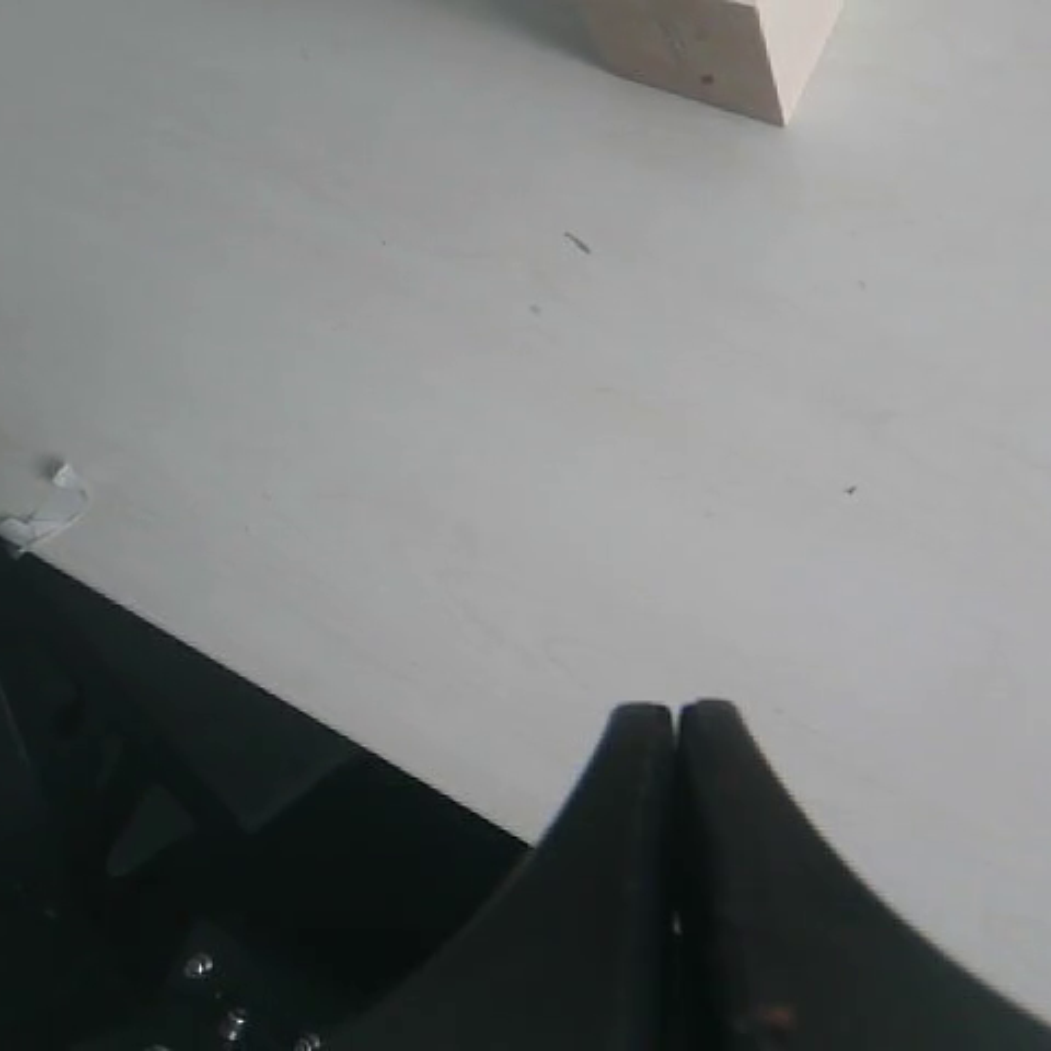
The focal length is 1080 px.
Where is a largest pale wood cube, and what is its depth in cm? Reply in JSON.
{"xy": [741, 55], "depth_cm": 38.4}
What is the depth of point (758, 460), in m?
0.403
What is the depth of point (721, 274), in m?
0.420
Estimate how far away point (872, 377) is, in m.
0.398
